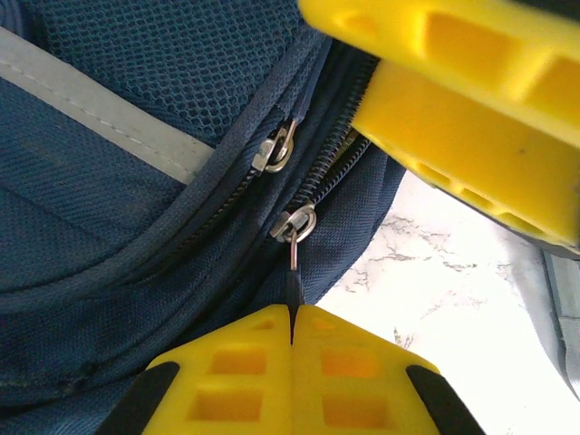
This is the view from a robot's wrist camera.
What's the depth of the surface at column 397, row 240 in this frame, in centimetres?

The depth is 22.8 centimetres.

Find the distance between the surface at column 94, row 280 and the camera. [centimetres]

Roughly 10.7 centimetres from the viewpoint.

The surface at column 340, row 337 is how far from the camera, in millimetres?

It's 74 millimetres away.

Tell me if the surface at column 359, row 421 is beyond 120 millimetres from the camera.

no

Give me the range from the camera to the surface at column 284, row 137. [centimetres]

About 10.3 centimetres from the camera.

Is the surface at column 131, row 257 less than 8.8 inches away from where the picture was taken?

yes

